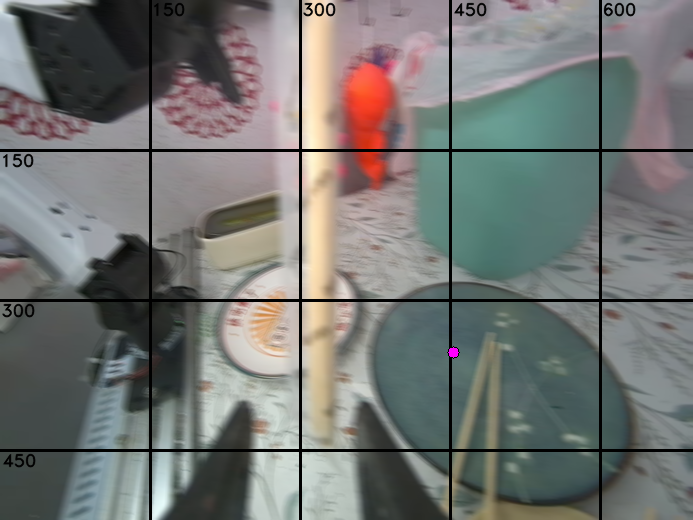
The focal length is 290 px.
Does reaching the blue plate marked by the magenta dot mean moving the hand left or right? Aligning the TCP with the blue plate marked by the magenta dot requires a shift to the right.
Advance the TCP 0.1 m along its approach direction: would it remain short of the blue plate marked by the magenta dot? yes
